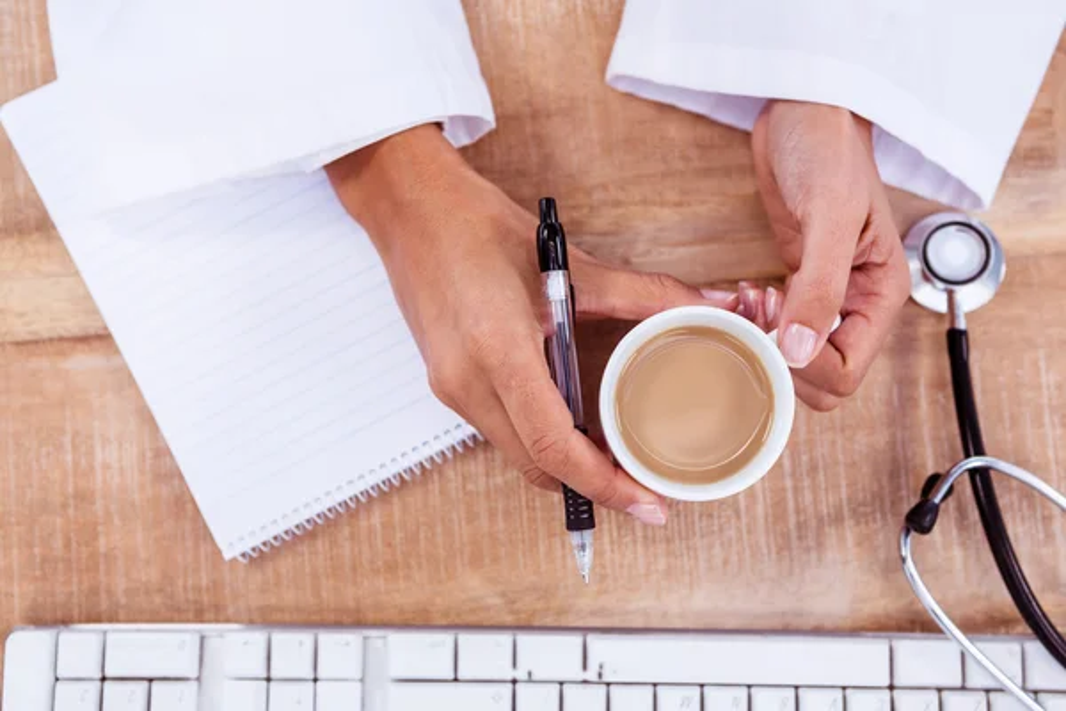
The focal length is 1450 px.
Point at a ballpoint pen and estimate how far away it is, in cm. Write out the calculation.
Location: (565, 361)
Edges: (548, 198), (587, 582)
Apparent span = √((587 - 548)² + (582 - 198)²) = 386 px
Actual span ≈ 14.6 cm
Distance from the camera = focal length × actual span / apparent span = 1450 × 14.6 / 386 = 54.8 cm
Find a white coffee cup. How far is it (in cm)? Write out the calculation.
Location: (775, 384)
Edges: (660, 313), (747, 487)
Apparent span = √((747 - 660)² + (487 - 313)²) = 195 px
Actual span ≈ 7.0 cm
Distance from the camera = focal length × actual span / apparent span = 1450 × 7.0 / 195 = 52.1 cm
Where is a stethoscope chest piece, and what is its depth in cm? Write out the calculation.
Location: (953, 262)
Edges: (908, 231), (995, 290)
Apparent span = √((995 - 908)² + (290 - 231)²) = 105 px
Actual span ≈ 4.3 cm
Distance from the camera = focal length × actual span / apparent span = 1450 × 4.3 / 105 = 59.4 cm
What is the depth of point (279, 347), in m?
0.61
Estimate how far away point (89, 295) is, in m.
0.62
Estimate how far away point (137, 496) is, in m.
0.62
